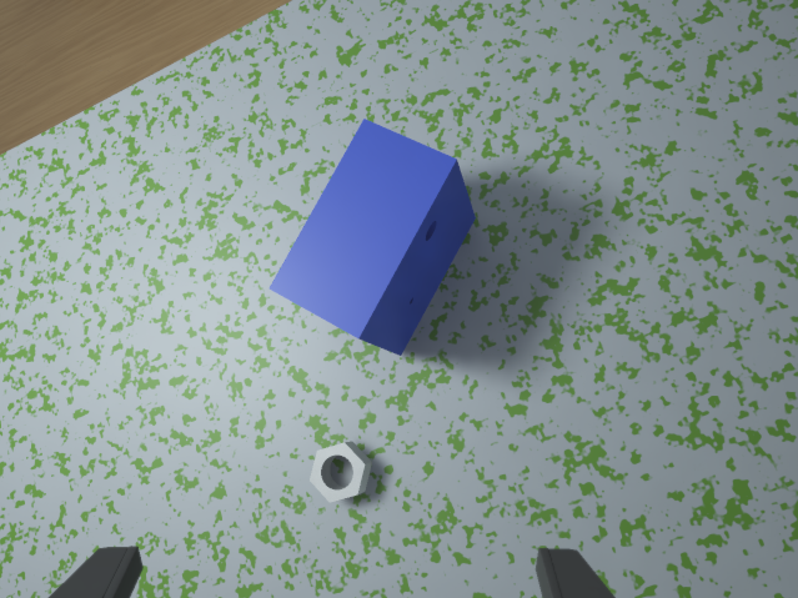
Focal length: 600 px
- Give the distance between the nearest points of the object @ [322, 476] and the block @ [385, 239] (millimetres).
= 63
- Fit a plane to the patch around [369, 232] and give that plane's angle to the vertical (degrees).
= 90
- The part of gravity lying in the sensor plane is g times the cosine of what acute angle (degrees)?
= 74
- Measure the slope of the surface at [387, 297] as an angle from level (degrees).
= 89
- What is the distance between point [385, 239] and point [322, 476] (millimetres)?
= 162
